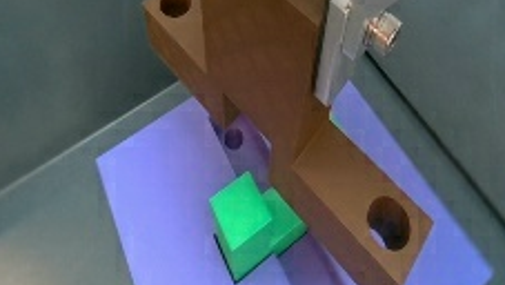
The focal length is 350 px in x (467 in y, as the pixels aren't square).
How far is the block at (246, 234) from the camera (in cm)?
23.2
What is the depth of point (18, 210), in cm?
33.2
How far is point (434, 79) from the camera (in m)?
0.366
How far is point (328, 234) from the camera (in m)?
0.167
